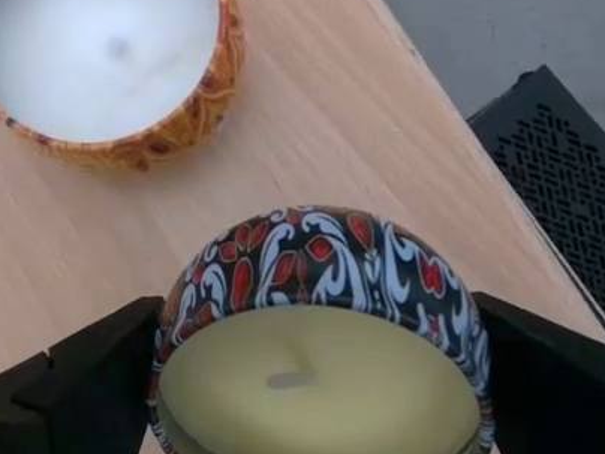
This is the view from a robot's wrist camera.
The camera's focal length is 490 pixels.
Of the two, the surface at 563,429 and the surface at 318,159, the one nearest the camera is the surface at 563,429.
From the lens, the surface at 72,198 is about 5.2 in away.
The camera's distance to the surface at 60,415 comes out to 2.3 in.
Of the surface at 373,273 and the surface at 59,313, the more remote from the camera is the surface at 59,313.
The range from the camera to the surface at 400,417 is 3.5 in.
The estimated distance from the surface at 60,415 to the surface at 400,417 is 2.3 in.
